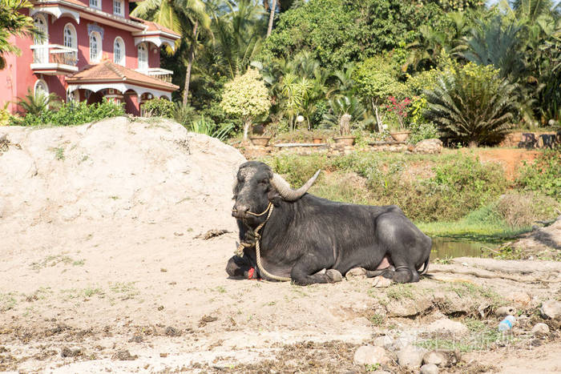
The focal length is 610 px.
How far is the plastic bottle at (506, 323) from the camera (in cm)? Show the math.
Endpoints: (498, 331), (514, 316)
Real span ≈ 19.9 cm
Apparent span = √((514 - 498)² + (331 - 316)²) = 22 px
Distance from the camera = focal length · real span / apparent span = 610 · 19.9 / 22 = 551.8 cm
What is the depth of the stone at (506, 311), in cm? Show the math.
Endpoints: (494, 311), (516, 311)
Real span ≈ 21.1 cm
Apparent span = 516 - 494 = 22 px
Distance from the camera = focal length · real span / apparent span = 610 · 21.1 / 22 = 585.0 cm
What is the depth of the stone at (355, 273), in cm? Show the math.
Endpoints: (345, 274), (366, 271)
Real span ≈ 23.9 cm
Apparent span = √((366 - 345)² + (274 - 271)²) = 21 px
Distance from the camera = focal length · real span / apparent span = 610 · 23.9 / 21 = 694.2 cm
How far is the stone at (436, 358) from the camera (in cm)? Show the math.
Endpoints: (423, 357), (447, 361)
Real span ≈ 18.3 cm
Apparent span = √((447 - 423)² + (361 - 357)²) = 24 px
Distance from the camera = focal length · real span / apparent span = 610 · 18.3 / 24 = 465.1 cm
